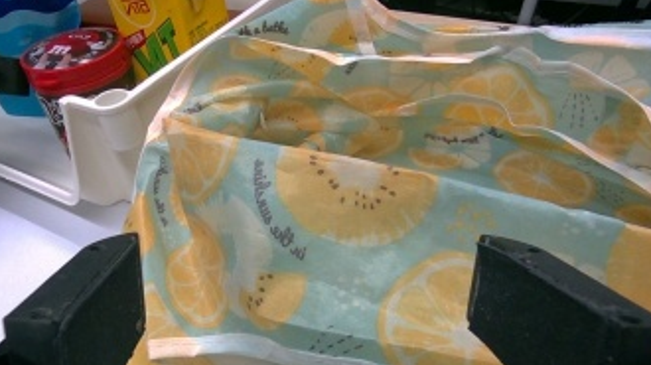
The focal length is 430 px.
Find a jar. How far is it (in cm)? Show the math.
Location: (79, 58)
Edges: (39, 101), (129, 56)
Size in pixels = √((129 - 39)² + (101 - 56)²) = 101 px
True size ≈ 6.2 cm
Distance from the camera = focal length · true size / size in pixels = 430 · 6.2 / 101 = 26.4 cm
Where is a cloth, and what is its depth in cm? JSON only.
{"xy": [363, 190], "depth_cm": 13.2}
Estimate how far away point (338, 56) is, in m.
0.21
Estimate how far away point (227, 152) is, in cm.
14.4
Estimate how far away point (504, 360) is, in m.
0.08
